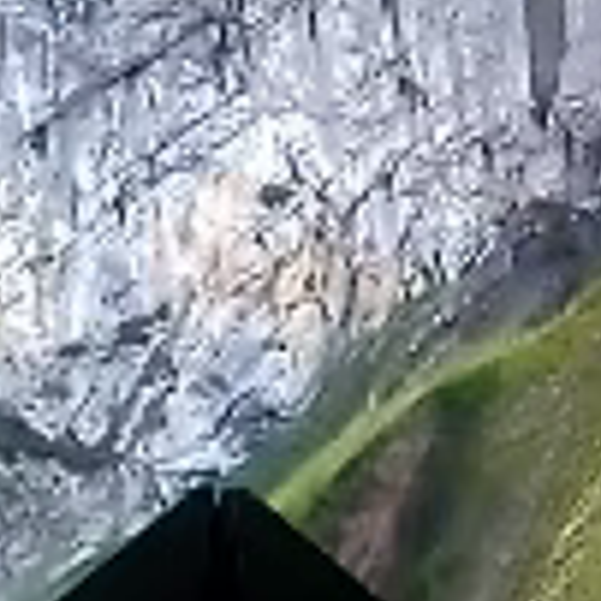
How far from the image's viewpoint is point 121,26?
364 mm

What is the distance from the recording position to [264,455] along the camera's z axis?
36.2cm

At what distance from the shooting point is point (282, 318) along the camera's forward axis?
1.202ft

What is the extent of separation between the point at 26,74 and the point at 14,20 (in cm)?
1.4

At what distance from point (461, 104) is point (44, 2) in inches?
4.37

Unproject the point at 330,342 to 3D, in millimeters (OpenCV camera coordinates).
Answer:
(8, 11, 367)

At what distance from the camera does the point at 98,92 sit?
363 mm

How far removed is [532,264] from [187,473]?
0.340ft

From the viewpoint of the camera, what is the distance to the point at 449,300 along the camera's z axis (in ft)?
1.217

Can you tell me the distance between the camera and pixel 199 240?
36.5 centimetres

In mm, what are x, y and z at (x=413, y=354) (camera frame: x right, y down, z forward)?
(29, 14, 369)

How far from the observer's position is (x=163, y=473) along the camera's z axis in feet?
1.178

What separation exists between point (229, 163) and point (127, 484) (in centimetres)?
8.6

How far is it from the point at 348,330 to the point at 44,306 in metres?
0.077

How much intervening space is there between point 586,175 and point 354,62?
67mm

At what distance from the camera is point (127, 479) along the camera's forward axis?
0.358 m

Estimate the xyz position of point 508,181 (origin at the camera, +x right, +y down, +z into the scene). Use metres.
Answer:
(0.054, -0.031, 0.375)

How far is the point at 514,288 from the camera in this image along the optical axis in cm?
37.3
